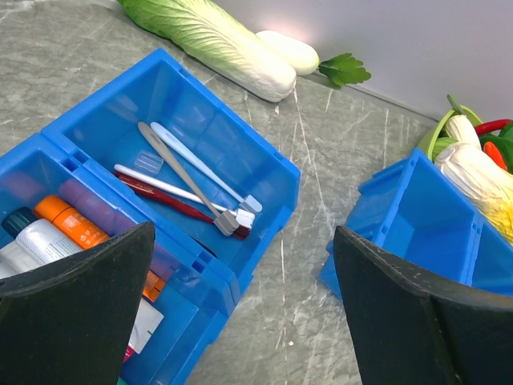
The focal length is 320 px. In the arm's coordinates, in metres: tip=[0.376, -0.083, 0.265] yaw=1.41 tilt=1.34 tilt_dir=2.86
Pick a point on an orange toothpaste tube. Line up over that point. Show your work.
Orange toothpaste tube: at (84, 233)
Where the gripper would land: (156, 288)
Offset right in the picture ≈ -0.080 m
Offset up in the picture ≈ 0.047 m
Picture right, in the arm's axes = (cos(yaw), sin(yaw)) = (cos(1.41), sin(1.41)) = (0.160, 0.987)
Picture up, in the arm's axes = (-sin(yaw), cos(yaw)) = (-0.987, 0.160)
Move = offset right × picture right + offset up × picture up = -0.080 × (0.160, 0.987) + 0.047 × (-0.987, 0.160) = (-0.059, -0.071) m
Target = tip + move = (0.376, -0.083) + (-0.059, -0.071) = (0.317, -0.154) m
Distance to move = √((-0.059)² + (-0.071)²) = 0.092 m
Lined up already (within 0.02 m)? 0.092 ≥ 0.02, so no
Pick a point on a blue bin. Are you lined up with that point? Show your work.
Blue bin: at (66, 160)
Where the gripper would land: (156, 288)
Offset right in the picture ≈ -0.101 m
Offset up in the picture ≈ 0.085 m
Picture right, in the arm's axes = (cos(yaw), sin(yaw)) = (cos(1.41), sin(1.41)) = (0.160, 0.987)
Picture up, in the arm's axes = (-sin(yaw), cos(yaw)) = (-0.987, 0.160)
Move = offset right × picture right + offset up × picture up = -0.101 × (0.160, 0.987) + 0.085 × (-0.987, 0.160) = (-0.100, -0.086) m
Target = tip + move = (0.376, -0.083) + (-0.100, -0.086) = (0.276, -0.169) m
Distance to move = √((-0.100)² + (-0.086)²) = 0.132 m
Lined up (within 0.02 m)? 0.132 ≥ 0.02, so no
